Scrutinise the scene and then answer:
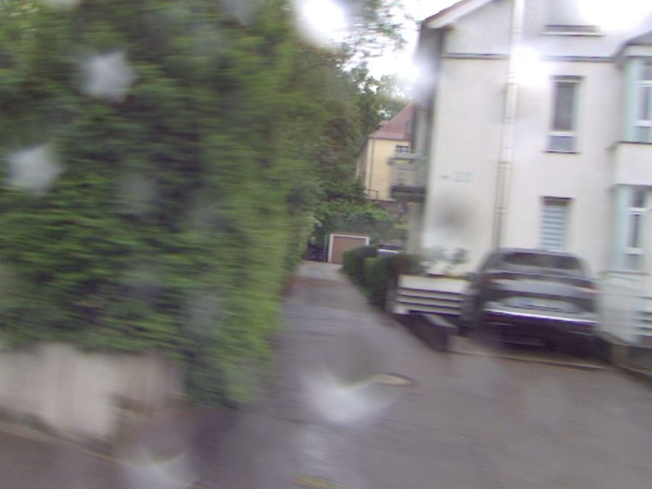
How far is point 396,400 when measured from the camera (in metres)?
7.79

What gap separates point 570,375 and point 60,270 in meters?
7.19

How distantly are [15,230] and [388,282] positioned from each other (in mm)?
13830

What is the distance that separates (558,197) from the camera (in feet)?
58.1

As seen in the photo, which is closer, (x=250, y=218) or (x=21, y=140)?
(x=21, y=140)

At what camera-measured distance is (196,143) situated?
214 inches

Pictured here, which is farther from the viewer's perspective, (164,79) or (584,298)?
(584,298)

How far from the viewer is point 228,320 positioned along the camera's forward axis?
6.62 meters

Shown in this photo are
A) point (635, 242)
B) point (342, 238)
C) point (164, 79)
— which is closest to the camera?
point (164, 79)

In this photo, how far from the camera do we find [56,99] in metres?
5.43

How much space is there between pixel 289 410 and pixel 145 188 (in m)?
2.61

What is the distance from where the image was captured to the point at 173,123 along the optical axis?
5.16 m

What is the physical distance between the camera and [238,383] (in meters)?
6.89

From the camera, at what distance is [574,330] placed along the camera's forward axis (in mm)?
11169

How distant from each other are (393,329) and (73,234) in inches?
360

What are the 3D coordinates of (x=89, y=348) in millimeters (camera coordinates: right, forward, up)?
(-1763, 5199, -744)

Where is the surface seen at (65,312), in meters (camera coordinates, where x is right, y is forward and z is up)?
(-2.00, 5.33, -0.50)

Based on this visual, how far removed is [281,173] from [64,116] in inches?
160

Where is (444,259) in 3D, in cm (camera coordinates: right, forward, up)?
(254, 1646, -32)

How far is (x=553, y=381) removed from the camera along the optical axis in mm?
9513

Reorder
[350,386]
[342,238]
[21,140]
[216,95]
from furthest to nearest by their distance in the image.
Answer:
1. [342,238]
2. [350,386]
3. [216,95]
4. [21,140]

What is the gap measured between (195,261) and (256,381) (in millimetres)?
1819
